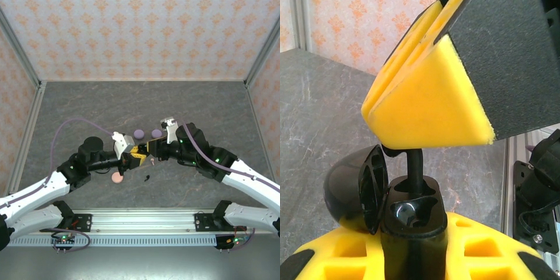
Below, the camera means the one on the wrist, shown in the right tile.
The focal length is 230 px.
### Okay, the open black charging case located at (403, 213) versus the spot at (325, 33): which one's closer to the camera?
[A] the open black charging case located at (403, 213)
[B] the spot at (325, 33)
A

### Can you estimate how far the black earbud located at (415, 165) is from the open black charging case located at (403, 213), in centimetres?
1.8cm

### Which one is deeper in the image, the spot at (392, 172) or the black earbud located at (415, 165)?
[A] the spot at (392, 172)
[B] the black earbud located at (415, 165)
A

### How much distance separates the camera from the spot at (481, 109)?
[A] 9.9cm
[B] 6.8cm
B

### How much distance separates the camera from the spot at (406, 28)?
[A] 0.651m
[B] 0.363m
A

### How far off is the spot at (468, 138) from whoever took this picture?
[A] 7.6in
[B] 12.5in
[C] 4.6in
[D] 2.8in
D

